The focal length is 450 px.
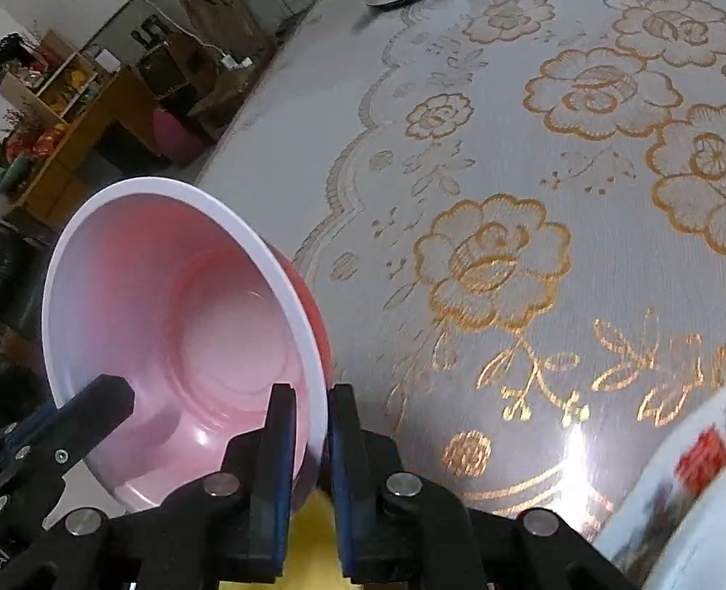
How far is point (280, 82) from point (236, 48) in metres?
1.798

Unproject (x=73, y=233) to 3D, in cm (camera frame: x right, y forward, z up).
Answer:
(-9.3, 12.1, 1.9)

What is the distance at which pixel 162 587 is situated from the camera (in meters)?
0.050

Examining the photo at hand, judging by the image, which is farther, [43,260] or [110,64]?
[110,64]

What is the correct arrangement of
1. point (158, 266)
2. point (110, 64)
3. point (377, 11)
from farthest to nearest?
point (110, 64)
point (377, 11)
point (158, 266)

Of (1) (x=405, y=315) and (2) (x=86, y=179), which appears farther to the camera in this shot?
(2) (x=86, y=179)

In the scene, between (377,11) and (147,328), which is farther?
(377,11)

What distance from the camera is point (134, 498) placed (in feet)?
0.445

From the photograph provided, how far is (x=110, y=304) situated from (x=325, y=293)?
14.8 cm

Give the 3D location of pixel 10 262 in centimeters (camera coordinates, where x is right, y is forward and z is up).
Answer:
(-202.5, 198.8, 17.1)

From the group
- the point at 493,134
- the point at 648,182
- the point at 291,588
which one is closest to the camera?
the point at 291,588

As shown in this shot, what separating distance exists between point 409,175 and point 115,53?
2.844 meters

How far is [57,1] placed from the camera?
182.8cm

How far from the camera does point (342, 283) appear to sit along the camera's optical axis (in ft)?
0.901

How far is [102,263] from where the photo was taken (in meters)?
0.137

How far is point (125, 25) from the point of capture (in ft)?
6.474

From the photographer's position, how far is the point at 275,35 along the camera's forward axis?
5.875 feet

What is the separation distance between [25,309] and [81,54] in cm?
175.2

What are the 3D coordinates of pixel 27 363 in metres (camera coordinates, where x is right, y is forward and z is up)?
(-1.698, 1.792, -0.376)

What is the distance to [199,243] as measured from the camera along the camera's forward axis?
14.5 centimetres

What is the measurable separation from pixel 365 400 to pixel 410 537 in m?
0.154

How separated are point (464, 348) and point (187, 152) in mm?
2661

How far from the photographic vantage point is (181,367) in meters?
0.164
